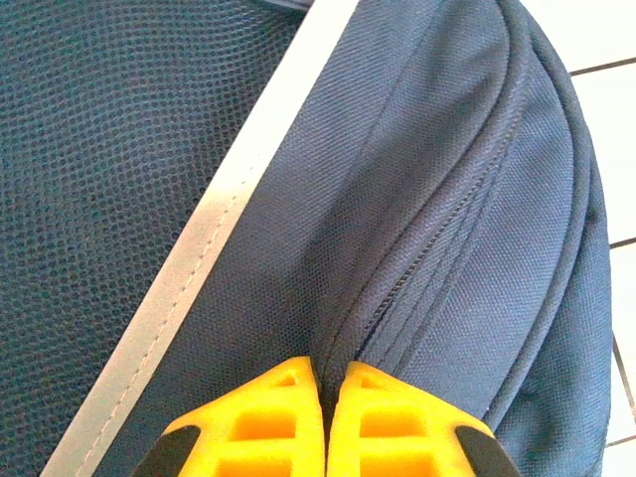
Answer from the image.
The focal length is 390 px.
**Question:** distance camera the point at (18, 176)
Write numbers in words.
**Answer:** Four inches.

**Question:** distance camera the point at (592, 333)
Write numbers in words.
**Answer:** Six inches.

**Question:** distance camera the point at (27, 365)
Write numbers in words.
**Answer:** Four inches.

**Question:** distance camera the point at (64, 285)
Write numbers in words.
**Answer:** Four inches.

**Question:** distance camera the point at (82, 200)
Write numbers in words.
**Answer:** Four inches.

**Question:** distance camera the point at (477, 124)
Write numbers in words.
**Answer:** Four inches.

